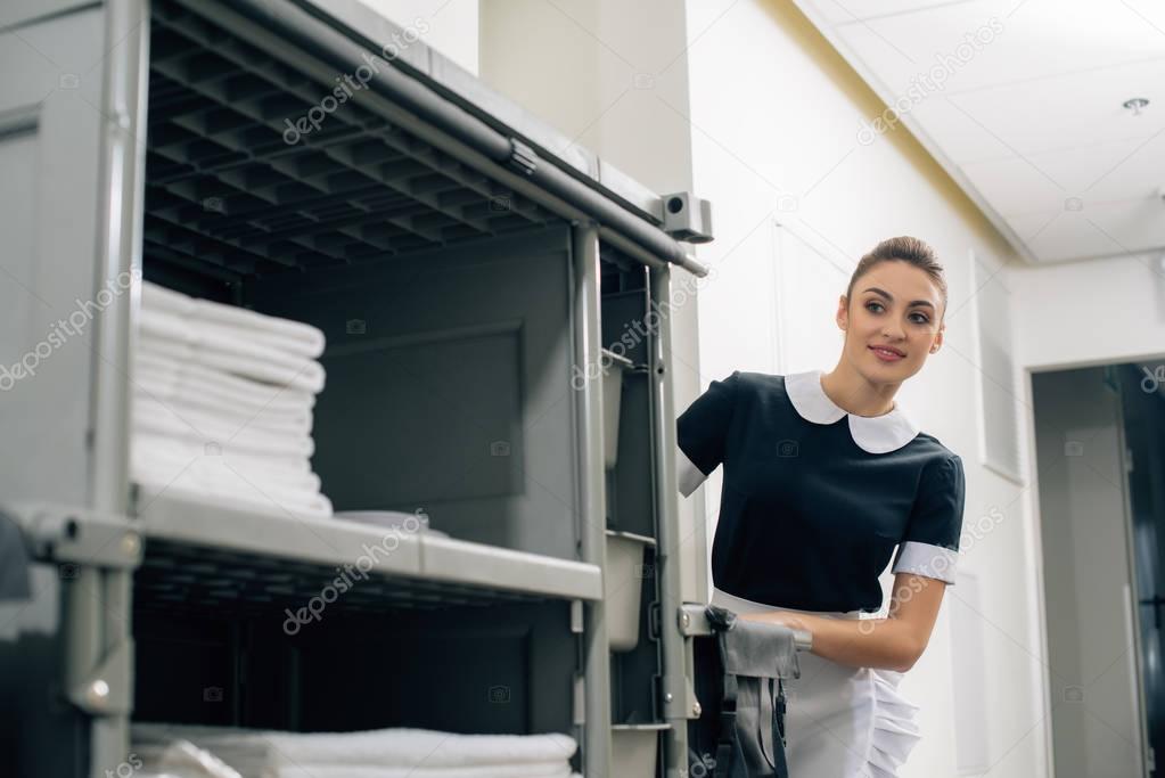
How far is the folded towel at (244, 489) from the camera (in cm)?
97.9
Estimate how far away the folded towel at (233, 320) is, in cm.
108.6
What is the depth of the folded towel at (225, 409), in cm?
105.8
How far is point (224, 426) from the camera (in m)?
1.040
